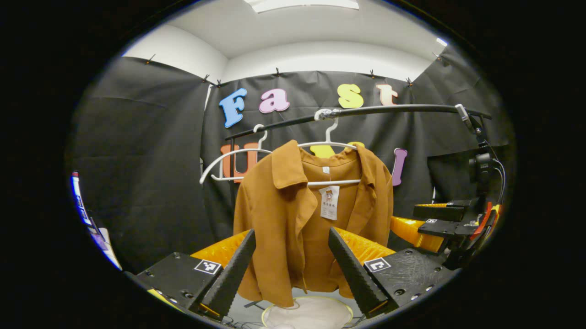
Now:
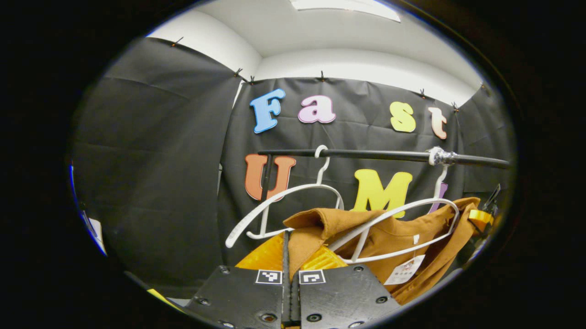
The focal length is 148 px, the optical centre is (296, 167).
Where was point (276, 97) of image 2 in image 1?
[239, 95]
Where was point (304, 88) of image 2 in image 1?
[263, 84]
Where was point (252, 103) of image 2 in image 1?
[220, 103]
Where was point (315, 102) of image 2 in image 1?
[272, 95]
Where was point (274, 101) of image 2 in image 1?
[239, 99]
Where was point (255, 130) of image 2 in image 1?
[226, 125]
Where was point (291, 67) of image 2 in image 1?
[253, 66]
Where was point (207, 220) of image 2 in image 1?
[197, 208]
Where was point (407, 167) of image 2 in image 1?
[358, 137]
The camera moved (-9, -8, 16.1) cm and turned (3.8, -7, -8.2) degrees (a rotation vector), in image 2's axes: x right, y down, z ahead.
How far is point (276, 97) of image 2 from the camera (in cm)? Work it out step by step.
In image 1: (239, 95)
Lens distortion: too large to triangulate
Depth by eye ~ 82.3 cm
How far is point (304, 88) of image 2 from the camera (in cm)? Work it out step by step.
In image 1: (263, 84)
Lens distortion: too large to triangulate
Depth by eye ~ 81.3 cm
